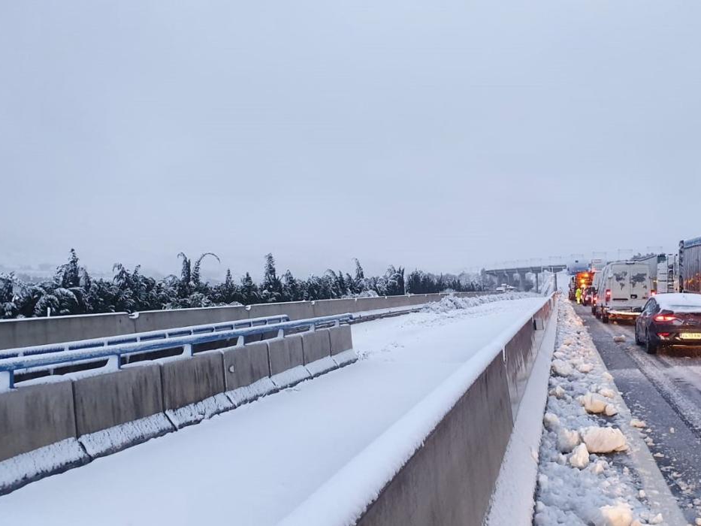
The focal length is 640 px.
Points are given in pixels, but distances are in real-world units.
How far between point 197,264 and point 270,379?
61.2 feet

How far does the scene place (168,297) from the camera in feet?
84.1

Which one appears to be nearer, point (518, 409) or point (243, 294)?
point (518, 409)

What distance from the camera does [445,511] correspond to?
3282 millimetres

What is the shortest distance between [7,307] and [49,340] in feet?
14.2

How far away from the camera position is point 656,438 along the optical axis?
7369 millimetres

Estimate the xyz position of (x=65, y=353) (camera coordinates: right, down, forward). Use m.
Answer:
(-2.76, 0.88, 6.42)

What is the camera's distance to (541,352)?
13.5 m

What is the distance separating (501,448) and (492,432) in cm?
35

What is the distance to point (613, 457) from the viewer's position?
6.62 metres

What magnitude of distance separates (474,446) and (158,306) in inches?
875

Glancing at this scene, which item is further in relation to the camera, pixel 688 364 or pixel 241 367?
pixel 688 364

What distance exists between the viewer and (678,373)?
12.6 m

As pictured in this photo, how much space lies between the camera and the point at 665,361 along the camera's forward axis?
47.1ft

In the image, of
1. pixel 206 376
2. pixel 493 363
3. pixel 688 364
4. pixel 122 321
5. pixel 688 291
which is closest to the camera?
pixel 493 363

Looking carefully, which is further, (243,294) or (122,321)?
(243,294)

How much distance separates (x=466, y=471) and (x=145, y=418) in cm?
423

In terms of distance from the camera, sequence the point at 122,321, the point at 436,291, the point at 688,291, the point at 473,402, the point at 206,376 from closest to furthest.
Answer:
the point at 473,402, the point at 206,376, the point at 122,321, the point at 688,291, the point at 436,291

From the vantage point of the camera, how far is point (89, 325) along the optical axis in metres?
15.3

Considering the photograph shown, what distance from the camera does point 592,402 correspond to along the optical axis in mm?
8850

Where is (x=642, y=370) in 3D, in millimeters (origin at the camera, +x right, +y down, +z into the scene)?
(6058, 2244, 12959)

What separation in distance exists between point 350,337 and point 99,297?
38.5ft

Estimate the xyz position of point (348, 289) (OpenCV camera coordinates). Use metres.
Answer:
(-0.13, 1.84, 44.32)
